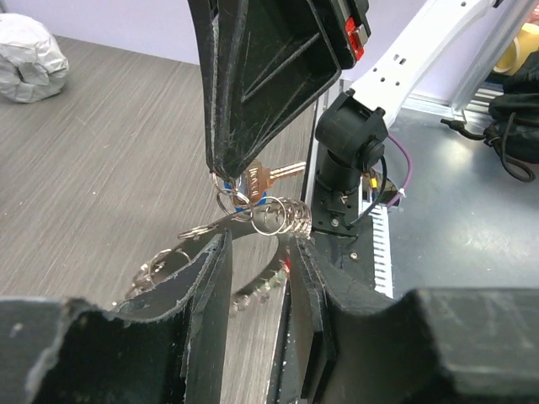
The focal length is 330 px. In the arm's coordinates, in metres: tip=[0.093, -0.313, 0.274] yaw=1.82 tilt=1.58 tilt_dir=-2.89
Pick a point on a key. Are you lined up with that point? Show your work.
Key: pixel (257, 178)
Where the gripper would land if lowered straight down: (241, 377)
Gap right in the image ≈ -0.003 m
Gap up in the image ≈ 0.042 m
Image right, in the arm's axes = (cos(yaw), sin(yaw)) = (cos(1.82), sin(1.82)) = (-0.247, 0.969)
Image up, in the arm's axes = (-sin(yaw), cos(yaw)) = (-0.969, -0.247)
Move = gap right × image right + gap up × image up = -0.003 × (-0.247, 0.969) + 0.042 × (-0.969, -0.247) = (-0.040, -0.013) m
Goal = tip + move = (0.093, -0.313) + (-0.040, -0.013) = (0.053, -0.326) m
Distance to move = √((-0.040)² + (-0.013)²) = 0.042 m
Lined up (within 0.02 m)? 0.042 ≥ 0.02, so no
